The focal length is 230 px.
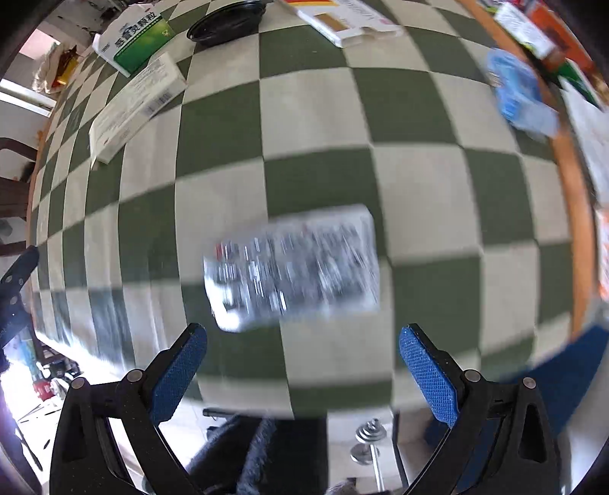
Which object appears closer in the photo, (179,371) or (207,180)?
(179,371)

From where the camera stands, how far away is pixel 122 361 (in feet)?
0.570

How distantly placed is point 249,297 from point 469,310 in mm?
162

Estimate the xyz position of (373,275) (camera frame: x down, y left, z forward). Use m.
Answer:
(0.011, -0.046, 0.148)

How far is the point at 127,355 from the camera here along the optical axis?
0.172 meters

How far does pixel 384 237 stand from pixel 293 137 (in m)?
0.094

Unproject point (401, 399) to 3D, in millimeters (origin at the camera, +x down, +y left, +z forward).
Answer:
(109, -76, 147)

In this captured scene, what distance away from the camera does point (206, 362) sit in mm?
162

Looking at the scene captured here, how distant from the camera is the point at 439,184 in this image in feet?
0.465

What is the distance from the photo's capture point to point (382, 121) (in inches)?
5.70

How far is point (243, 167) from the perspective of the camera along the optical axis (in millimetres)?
156

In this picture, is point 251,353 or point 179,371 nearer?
point 179,371

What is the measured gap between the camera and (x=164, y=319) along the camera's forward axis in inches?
6.48

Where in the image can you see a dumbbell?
(369, 441)

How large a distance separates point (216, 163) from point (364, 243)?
4.81 inches

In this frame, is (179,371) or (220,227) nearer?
(179,371)

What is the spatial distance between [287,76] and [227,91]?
0.174ft

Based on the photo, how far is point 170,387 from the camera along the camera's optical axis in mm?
68

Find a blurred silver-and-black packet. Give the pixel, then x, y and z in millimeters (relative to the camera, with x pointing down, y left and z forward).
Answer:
(293,267), at (5, 6, 153)
